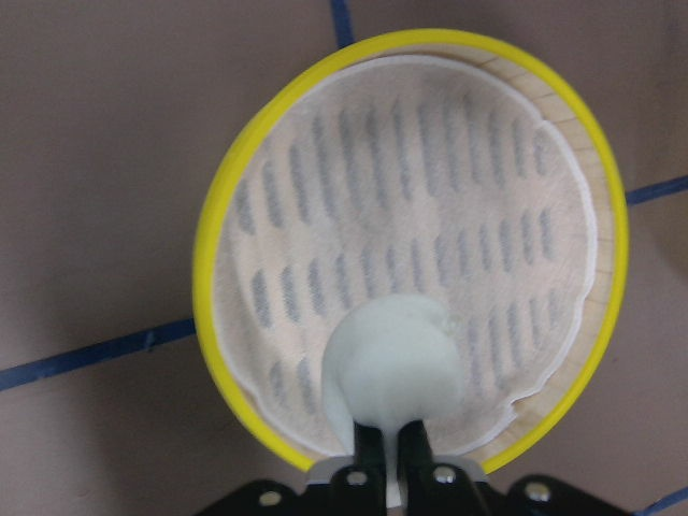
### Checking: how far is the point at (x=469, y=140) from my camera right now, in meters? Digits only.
0.270

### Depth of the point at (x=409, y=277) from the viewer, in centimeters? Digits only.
27.3

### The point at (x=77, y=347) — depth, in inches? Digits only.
10.2

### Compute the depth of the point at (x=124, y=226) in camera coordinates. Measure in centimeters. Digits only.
25.7

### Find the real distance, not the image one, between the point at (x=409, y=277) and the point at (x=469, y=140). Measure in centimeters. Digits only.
8.1

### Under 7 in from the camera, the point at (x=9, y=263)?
no

